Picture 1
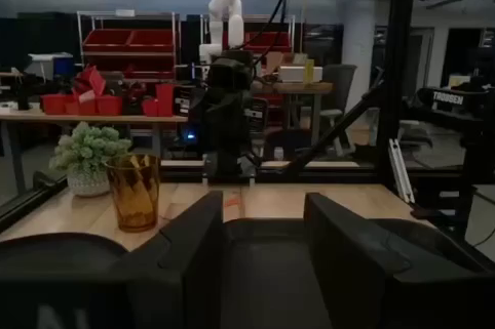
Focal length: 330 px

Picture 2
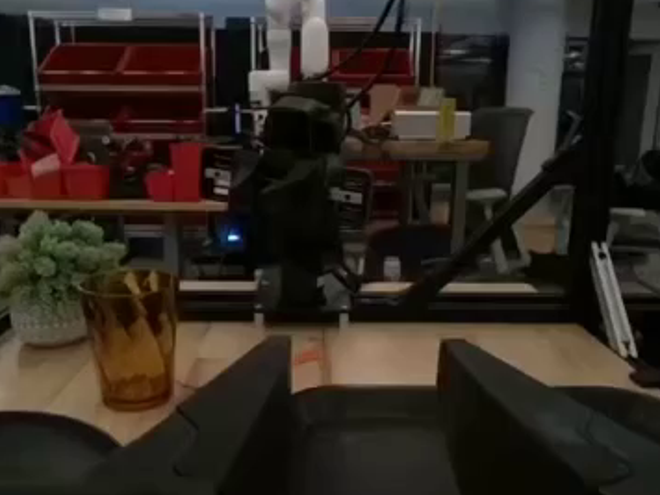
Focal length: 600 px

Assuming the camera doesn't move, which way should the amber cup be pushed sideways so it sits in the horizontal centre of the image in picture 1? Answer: Right.
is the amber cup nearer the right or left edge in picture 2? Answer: Left.
